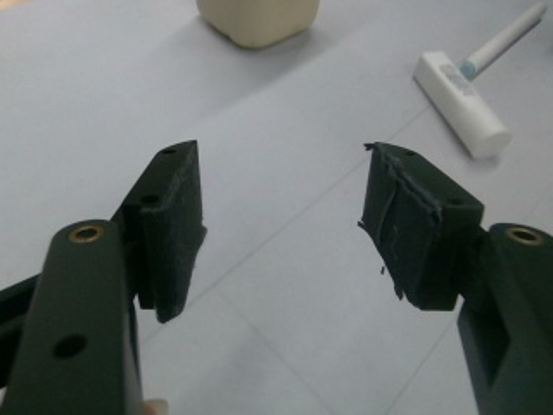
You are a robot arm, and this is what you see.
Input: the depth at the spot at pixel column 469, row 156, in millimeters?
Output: 251 mm
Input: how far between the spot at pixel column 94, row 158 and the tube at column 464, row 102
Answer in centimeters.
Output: 23.5 cm
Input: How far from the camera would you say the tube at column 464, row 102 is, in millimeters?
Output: 248 mm
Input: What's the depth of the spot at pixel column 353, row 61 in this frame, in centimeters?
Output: 29.7 cm
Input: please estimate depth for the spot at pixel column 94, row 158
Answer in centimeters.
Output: 21.9 cm
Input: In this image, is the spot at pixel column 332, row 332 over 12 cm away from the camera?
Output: Yes
